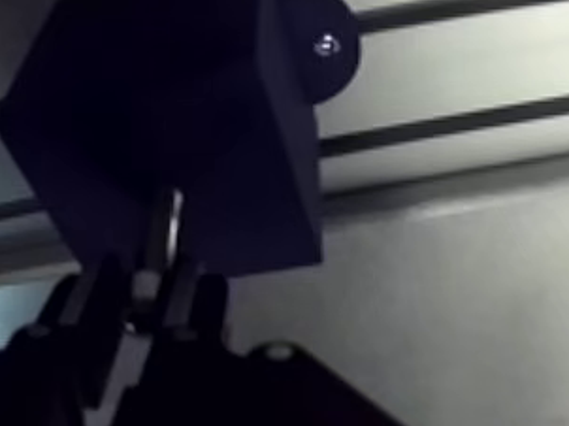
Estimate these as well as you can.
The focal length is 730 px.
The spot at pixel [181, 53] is 5.9 cm above the table.
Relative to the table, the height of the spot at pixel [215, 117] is 6.8 cm.
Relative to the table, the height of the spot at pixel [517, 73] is 0.0 cm.
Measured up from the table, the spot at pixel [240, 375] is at 14.4 cm.
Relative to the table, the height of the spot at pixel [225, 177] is 6.8 cm.
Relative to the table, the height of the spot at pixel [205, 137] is 6.8 cm.
